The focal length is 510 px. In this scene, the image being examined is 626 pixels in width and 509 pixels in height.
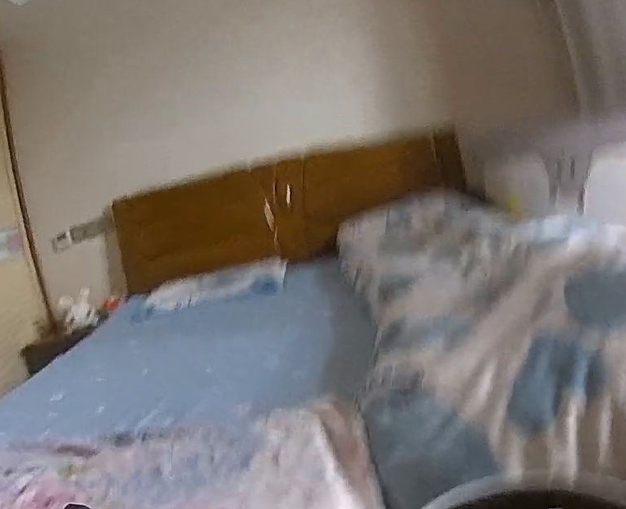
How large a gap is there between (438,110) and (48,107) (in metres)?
2.117

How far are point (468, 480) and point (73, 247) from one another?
266.6 centimetres

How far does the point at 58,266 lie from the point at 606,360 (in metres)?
2.785

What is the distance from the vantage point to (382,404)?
1.708 feet

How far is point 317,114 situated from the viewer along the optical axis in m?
2.495

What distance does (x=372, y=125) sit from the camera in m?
2.481

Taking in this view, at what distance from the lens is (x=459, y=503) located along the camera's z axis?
31.4cm

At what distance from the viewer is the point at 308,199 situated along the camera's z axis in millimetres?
2464

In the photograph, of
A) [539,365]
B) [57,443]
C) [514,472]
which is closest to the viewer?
[514,472]

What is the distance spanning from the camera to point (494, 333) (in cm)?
60.8

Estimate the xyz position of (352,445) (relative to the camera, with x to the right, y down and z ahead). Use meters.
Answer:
(0.041, 0.193, 0.489)

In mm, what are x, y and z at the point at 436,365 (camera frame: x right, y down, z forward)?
(141, 124, 557)

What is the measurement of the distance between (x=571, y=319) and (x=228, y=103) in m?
2.266

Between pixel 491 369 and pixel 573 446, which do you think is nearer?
pixel 573 446

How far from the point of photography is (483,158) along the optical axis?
2.232m

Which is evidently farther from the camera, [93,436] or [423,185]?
[423,185]

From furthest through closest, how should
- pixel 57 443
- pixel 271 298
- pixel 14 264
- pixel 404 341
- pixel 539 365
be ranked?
pixel 14 264
pixel 271 298
pixel 57 443
pixel 404 341
pixel 539 365

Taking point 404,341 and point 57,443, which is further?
point 57,443

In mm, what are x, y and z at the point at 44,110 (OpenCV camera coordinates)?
(-1513, -904, 2553)

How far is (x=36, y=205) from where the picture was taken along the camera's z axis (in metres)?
2.602

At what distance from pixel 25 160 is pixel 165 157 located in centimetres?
88.9

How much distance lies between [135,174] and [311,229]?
3.220 ft

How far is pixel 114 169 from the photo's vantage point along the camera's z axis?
2.563 m
